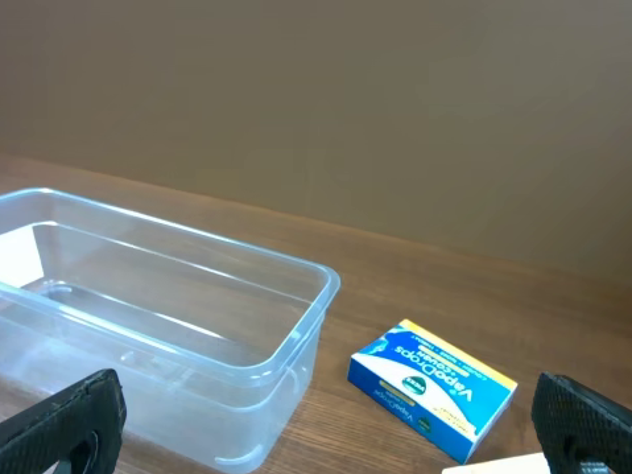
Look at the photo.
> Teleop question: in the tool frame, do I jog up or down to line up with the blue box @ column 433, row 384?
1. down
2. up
1.
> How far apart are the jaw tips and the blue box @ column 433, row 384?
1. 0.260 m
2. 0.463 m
1.
